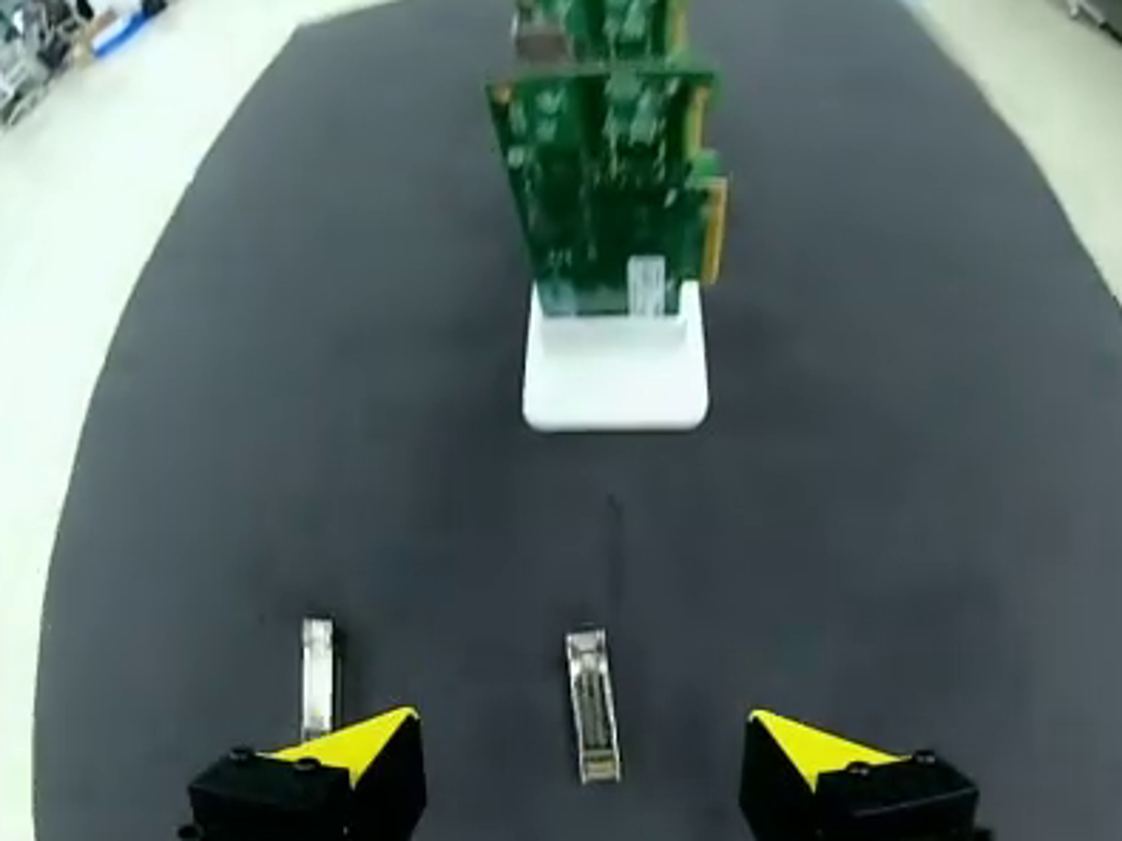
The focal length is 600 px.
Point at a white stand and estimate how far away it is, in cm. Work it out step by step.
Position in the image: (597, 373)
Endpoints: (526, 367), (702, 354)
Size in pixels = sqrt((702 - 526)^2 + (367 - 354)^2) = 176 px
True size ≈ 7.9 cm
Distance = focal length * true size / size in pixels = 600 * 7.9 / 176 = 26.9 cm
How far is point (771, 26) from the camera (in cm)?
39.5
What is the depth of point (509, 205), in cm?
31.4
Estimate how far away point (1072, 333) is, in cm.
26.2
